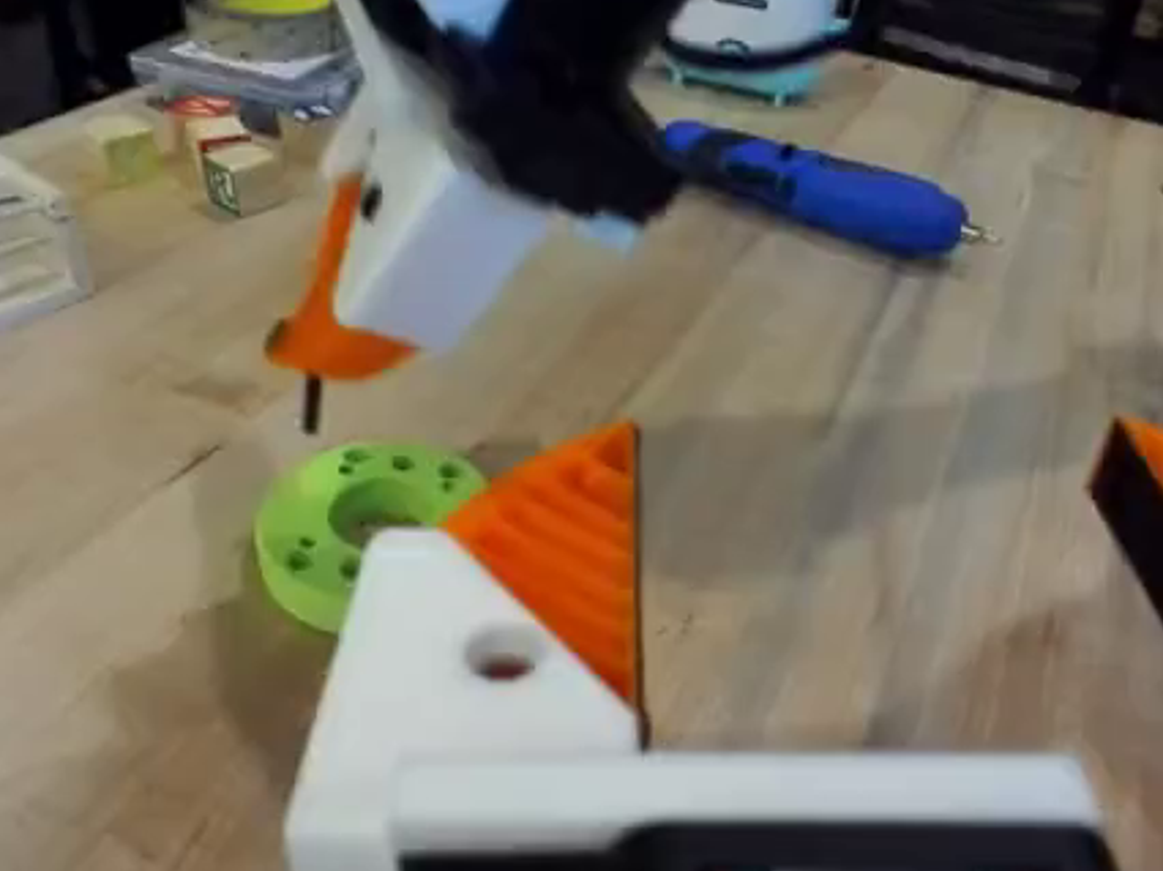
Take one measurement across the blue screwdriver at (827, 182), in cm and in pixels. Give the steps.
Actual size ≈ 4.3 cm
Edge pixels: (815, 224), (835, 156)
Apparent size = sqrt((835 - 815)^2 + (224 - 156)^2) = 71 px
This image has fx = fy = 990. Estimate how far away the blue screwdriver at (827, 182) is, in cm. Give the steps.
Distance = focal length * actual size / apparent size = 990 * 4.3 / 71 = 60.0 cm
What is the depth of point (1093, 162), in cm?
77.6
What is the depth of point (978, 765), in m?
0.11
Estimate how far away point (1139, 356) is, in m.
0.55
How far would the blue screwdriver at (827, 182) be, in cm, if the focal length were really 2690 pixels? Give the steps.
Distance = focal length * actual size / apparent size = 2690 * 4.3 / 71 = 162.9 cm
